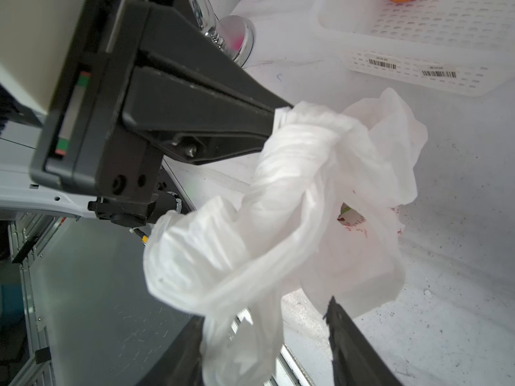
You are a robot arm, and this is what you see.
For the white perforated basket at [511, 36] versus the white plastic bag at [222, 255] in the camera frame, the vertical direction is up.
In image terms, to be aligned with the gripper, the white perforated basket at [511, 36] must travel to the left.
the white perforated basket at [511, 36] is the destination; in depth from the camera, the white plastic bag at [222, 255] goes farther
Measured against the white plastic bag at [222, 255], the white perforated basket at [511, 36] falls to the right in the image.
